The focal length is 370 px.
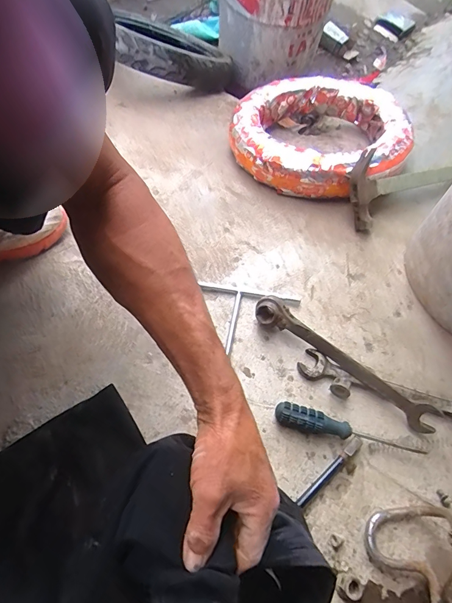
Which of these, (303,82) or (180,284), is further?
(303,82)

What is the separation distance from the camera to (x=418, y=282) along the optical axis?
593 mm

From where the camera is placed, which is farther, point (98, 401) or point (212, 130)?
point (212, 130)

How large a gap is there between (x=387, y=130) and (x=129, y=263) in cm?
63.6

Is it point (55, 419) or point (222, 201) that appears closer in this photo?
point (55, 419)

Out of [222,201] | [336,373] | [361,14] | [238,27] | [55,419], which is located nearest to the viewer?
[55,419]

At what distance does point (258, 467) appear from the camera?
0.307 meters

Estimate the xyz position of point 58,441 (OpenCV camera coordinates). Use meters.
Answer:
(-0.201, 0.168, 0.450)

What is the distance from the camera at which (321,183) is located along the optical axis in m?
0.647

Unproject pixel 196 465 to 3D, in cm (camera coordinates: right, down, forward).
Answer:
(-2.3, 13.1, 30.1)

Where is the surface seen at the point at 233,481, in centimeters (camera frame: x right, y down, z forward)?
(0.6, 14.1, 29.5)

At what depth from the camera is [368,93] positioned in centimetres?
79.1

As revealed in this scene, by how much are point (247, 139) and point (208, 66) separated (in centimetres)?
30.0

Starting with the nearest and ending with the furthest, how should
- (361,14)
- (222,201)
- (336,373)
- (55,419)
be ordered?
(55,419) < (336,373) < (222,201) < (361,14)

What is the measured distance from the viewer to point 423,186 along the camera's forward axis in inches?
27.99

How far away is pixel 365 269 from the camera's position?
0.614 m

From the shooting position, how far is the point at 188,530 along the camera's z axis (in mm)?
294

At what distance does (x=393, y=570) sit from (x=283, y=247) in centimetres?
45.3

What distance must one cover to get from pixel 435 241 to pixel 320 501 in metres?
0.390

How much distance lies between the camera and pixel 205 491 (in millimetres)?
290

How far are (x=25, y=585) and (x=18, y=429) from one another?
17.0 cm

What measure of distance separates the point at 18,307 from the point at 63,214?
0.568ft

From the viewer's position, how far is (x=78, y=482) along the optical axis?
425 mm
